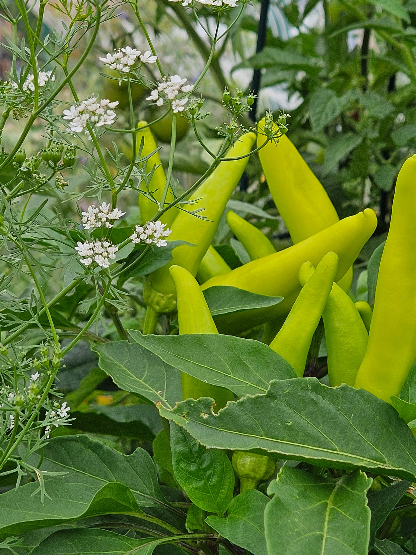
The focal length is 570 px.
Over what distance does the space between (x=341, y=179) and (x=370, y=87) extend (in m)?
0.25

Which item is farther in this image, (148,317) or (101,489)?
(148,317)

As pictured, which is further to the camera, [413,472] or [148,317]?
[148,317]

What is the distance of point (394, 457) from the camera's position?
303mm

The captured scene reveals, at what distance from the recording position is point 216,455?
13.1 inches

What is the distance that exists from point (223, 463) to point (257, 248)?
203 millimetres

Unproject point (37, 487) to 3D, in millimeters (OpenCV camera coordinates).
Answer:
(-100, 123, 332)

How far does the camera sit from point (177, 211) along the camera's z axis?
475 mm

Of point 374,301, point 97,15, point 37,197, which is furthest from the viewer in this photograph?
point 37,197

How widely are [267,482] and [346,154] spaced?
668mm

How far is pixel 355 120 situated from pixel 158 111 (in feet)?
1.27

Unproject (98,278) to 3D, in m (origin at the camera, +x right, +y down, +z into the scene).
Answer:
(-0.07, 0.00, 0.37)

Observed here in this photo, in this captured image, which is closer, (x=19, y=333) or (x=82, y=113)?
(x=82, y=113)

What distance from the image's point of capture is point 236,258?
0.58 m

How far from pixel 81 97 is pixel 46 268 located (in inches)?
52.6

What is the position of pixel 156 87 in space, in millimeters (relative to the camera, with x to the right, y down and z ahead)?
(-31, -116, 349)

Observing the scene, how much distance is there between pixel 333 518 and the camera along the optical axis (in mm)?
281

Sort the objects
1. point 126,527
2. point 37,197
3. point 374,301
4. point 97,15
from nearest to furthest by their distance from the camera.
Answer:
1. point 97,15
2. point 126,527
3. point 374,301
4. point 37,197

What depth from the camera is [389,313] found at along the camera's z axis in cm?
35

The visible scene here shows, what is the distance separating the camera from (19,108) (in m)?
0.36

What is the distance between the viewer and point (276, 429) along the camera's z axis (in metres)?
0.29

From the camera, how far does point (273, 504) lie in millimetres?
270

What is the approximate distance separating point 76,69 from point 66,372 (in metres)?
0.41
